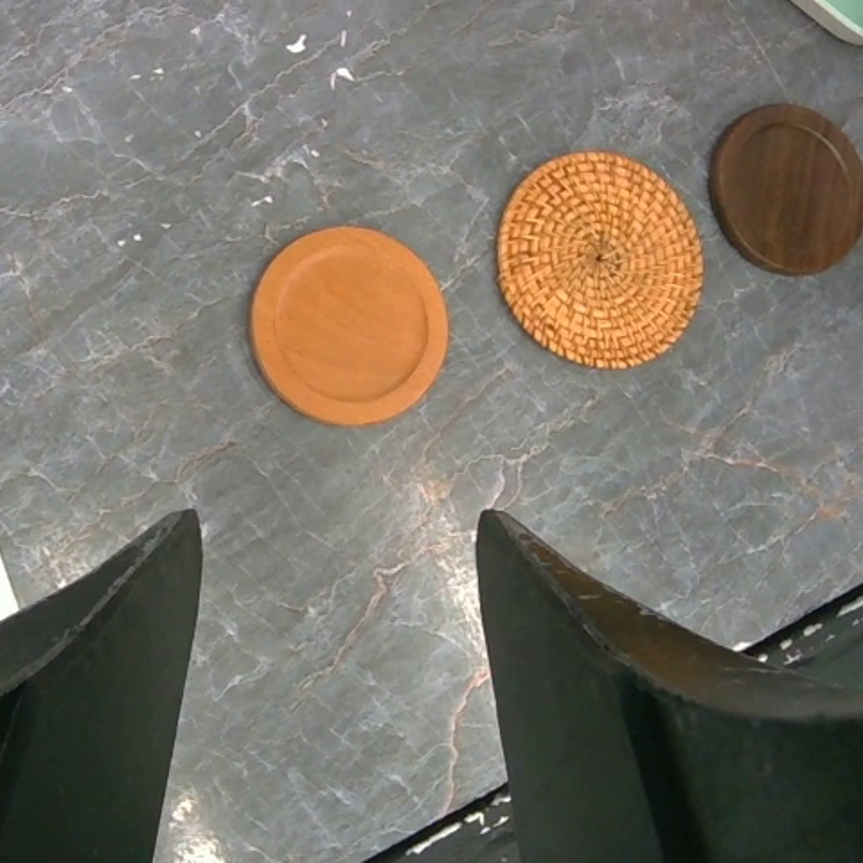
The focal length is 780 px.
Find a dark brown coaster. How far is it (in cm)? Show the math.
Position in the image: (788, 171)
Edges: (789, 105), (789, 274)
Apparent span = 274 − 105 = 169 px
True span ≈ 8.9 cm
Distance from the camera = focal length × true span / apparent span = 780 × 8.9 / 169 = 41.1 cm
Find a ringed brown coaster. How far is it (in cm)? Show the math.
Position in the image: (597, 229)
Edges: (600, 153), (600, 365)
Apparent span = 365 − 153 = 212 px
True span ≈ 10.5 cm
Distance from the camera = focal length × true span / apparent span = 780 × 10.5 / 212 = 38.6 cm
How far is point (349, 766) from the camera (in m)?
0.341
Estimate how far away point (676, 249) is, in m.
0.382
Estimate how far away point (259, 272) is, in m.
0.349
